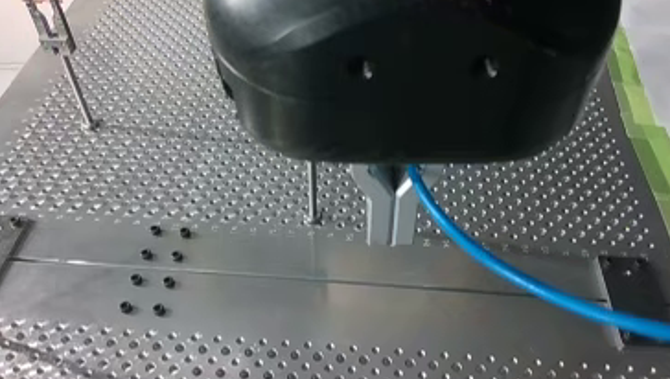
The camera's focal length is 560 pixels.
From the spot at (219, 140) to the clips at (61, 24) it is 20.1 centimetres.
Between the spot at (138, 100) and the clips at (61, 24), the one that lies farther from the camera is the spot at (138, 100).
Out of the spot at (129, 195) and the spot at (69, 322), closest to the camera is the spot at (69, 322).
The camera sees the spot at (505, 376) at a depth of 47.7 centimetres.
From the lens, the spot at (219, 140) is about 67.3 centimetres away.
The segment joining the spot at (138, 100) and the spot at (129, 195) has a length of 16.5 centimetres.
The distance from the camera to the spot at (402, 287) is 53.7 centimetres.
